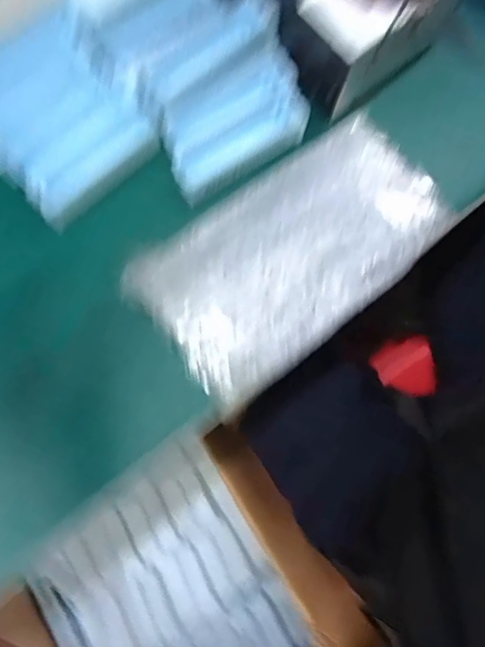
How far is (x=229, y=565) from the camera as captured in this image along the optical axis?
2.606 feet

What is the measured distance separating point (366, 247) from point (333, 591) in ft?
1.48

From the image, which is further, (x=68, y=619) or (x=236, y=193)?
(x=68, y=619)

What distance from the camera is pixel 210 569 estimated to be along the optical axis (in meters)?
0.79

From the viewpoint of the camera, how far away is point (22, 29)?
1.189 feet

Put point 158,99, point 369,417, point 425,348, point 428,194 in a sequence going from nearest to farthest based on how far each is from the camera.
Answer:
point 158,99, point 428,194, point 369,417, point 425,348

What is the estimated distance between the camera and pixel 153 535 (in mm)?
797

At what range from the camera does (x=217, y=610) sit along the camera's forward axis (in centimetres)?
77.8

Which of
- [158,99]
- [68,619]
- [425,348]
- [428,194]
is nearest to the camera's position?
[158,99]

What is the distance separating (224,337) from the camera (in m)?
0.36

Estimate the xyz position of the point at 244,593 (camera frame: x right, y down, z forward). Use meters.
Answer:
(0.004, 0.412, 0.780)

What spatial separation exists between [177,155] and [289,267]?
0.384 feet

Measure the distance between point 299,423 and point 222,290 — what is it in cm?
26.0

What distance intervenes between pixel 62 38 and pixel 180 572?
0.73m

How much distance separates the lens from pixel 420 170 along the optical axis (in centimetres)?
39.8

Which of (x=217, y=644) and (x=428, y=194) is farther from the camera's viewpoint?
(x=217, y=644)

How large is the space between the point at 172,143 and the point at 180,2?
4.50 inches

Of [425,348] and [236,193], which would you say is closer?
[236,193]

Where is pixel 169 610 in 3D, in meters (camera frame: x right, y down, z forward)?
(-0.111, 0.440, 0.783)

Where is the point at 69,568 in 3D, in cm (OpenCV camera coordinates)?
(-25.9, 36.6, 76.5)

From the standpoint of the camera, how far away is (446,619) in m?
0.24

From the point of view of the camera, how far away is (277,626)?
76.4 cm

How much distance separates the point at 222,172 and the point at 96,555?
2.130ft
